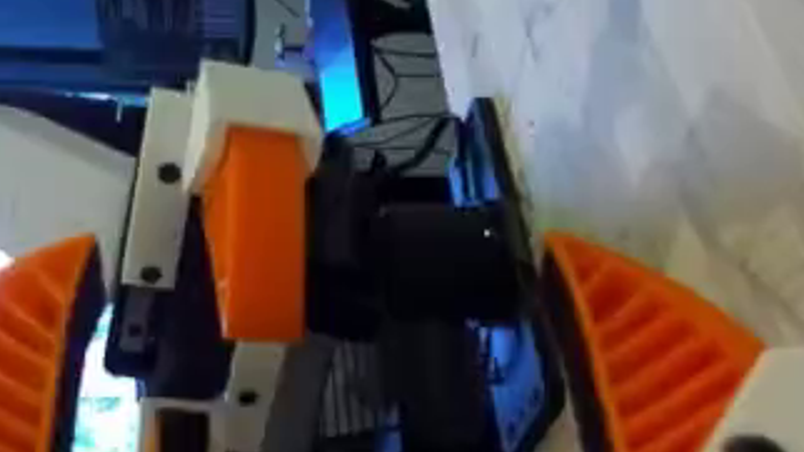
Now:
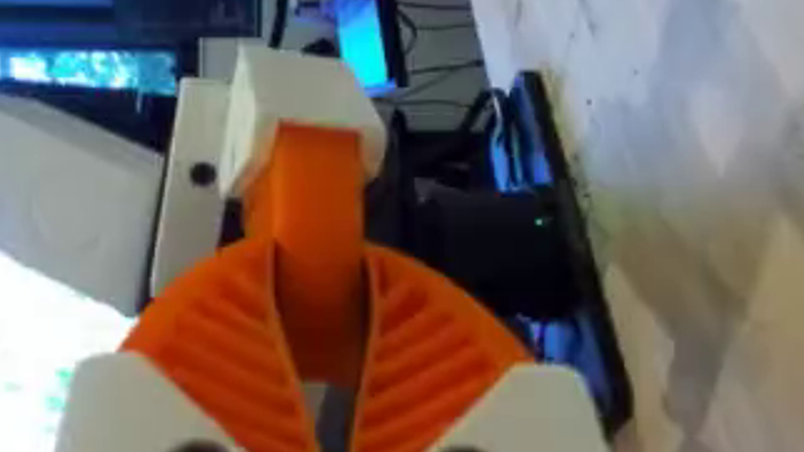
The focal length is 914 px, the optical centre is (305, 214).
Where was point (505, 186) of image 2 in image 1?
[460, 201]
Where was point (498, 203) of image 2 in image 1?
[448, 215]
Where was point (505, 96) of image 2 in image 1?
[462, 121]
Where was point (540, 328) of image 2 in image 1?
[487, 331]
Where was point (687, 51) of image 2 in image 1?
[610, 78]
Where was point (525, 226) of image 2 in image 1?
[473, 236]
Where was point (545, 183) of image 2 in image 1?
[494, 199]
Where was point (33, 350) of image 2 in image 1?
hidden
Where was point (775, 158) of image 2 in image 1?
[678, 170]
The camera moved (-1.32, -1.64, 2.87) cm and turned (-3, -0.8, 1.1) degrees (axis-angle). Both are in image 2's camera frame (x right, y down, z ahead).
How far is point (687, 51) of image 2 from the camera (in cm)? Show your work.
Same point in image 1: (610, 78)
Lens distortion: small
Corrected for the turn = (610, 78) rotated by (3, 0.8, -1.1) degrees = (624, 22)
Parallax in x = 624 - 687 = -63 px
Pixels from centre = 624 - 305 = 319 px
Depth = (focal length * move right - pixels from centre * move ahead) / parallax = (914 * (-1.32) - 319 * 2.87) / (-63) = (-1206.48 - 915.53) / (-63) = -2122.01 / (-63) = 33.7 cm
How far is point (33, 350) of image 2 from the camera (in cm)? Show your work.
Same point in image 1: hidden, so can't triangulate
Depth ≈ 215.6 cm
